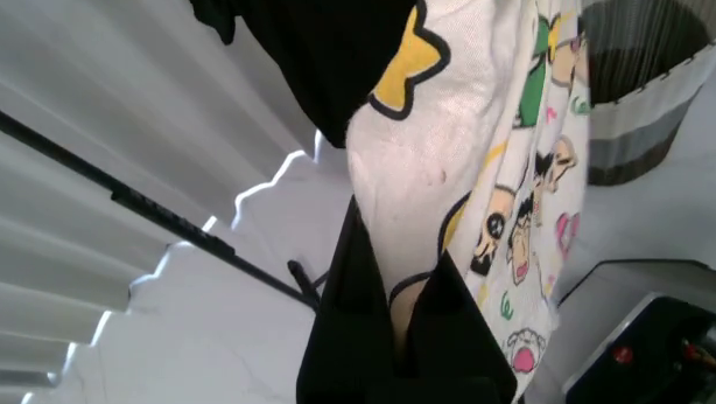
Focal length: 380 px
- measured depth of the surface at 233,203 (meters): 1.515
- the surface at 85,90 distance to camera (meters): 1.016
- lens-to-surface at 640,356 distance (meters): 0.652
